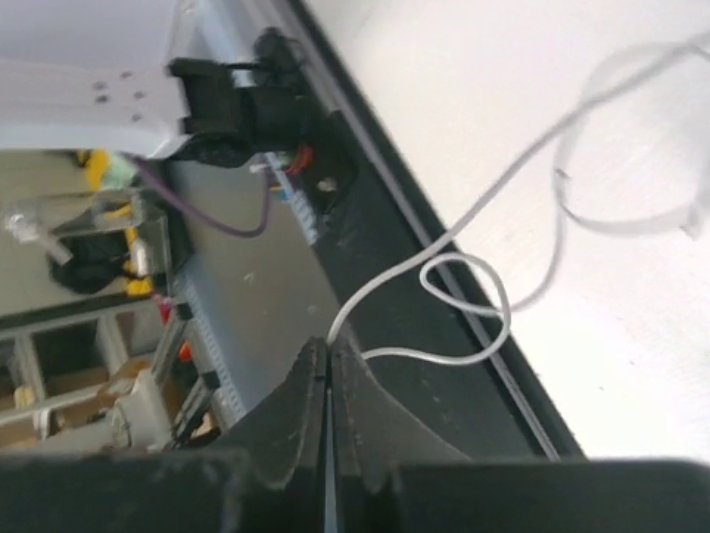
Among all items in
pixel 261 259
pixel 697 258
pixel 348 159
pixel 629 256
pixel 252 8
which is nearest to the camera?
pixel 697 258

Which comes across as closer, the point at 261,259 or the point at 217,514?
the point at 217,514

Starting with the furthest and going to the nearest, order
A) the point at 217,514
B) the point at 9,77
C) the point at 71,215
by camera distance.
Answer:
the point at 71,215 > the point at 9,77 > the point at 217,514

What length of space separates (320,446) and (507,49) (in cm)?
35.7

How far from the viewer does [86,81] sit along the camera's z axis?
15.96 inches

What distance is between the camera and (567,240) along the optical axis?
36.7 centimetres

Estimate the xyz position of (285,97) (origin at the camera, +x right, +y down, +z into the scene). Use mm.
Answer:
(-65, -157, 535)

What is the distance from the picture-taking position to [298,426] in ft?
0.284

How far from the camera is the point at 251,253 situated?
719 millimetres

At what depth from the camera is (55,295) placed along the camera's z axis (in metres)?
2.647

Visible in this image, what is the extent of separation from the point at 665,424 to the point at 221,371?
25.77 inches

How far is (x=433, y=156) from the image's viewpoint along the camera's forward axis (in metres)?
0.446

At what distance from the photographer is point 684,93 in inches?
11.80

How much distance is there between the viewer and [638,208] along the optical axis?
1.078ft

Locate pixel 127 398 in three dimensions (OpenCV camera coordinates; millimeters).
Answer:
(-435, 251, 1073)

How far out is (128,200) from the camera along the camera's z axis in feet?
3.201

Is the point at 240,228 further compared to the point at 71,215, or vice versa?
the point at 71,215

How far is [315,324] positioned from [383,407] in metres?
0.529

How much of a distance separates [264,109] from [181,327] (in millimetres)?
534

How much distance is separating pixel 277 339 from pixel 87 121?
0.365 m

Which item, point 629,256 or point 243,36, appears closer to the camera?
point 629,256

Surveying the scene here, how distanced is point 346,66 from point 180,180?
1.402ft

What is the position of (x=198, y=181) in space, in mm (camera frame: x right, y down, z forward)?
(-222, -120, 807)
